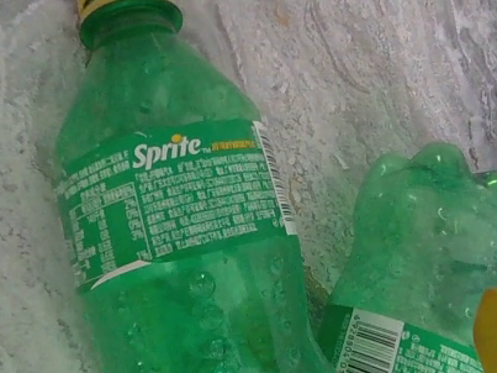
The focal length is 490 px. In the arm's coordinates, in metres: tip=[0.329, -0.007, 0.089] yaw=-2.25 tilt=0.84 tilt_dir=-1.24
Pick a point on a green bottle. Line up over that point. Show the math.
Green bottle: pixel (180, 247)
Where the gripper would land: (194, 310)
Offset right in the picture ~ -0.005 m
Offset up in the picture ~ 0.014 m
Picture right, in the arm's axes = (cos(yaw), sin(yaw)) = (cos(-2.25), sin(-2.25)) = (-0.628, -0.778)
Picture up, in the arm's axes = (-sin(yaw), cos(yaw)) = (0.778, -0.628)
Move = offset right * picture right + offset up * picture up = -0.005 * (-0.628, -0.778) + 0.014 * (0.778, -0.628) = (0.014, -0.005) m
Target = tip + move = (0.329, -0.007) + (0.014, -0.005) = (0.343, -0.012) m
Length of the move = sqrt(0.014**2 + (-0.005)**2) = 0.015 m
Already lined up (within 0.02 m)? 0.015 < 0.02, so yes
